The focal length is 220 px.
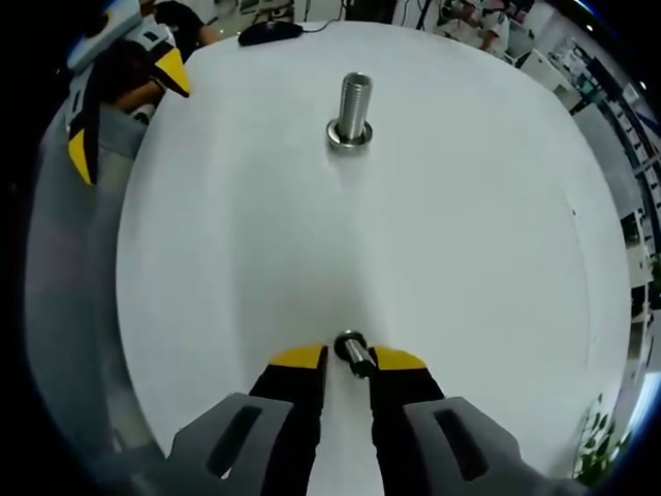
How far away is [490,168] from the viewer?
175 mm

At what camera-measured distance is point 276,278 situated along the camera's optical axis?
13.9cm

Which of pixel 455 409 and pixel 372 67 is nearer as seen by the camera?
pixel 455 409

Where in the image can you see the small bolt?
(353, 350)

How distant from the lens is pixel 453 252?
0.495ft

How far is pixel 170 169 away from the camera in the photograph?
15.4 centimetres

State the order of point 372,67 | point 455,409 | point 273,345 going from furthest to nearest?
1. point 372,67
2. point 273,345
3. point 455,409

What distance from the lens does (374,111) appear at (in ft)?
0.589

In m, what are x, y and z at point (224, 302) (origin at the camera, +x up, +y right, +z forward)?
(-0.034, -0.078, 0.133)

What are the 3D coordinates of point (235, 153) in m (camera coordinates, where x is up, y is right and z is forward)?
(0.085, -0.088, 0.160)

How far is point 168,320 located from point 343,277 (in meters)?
0.140

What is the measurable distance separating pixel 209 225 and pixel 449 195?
7.61 inches

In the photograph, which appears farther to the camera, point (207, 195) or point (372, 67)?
point (372, 67)

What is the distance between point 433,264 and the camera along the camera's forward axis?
14.8 centimetres

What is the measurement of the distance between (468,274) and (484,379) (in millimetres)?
93

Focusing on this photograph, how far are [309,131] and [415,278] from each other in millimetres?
147

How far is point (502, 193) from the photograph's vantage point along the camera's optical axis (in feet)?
0.555

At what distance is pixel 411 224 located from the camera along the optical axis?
15.4 cm
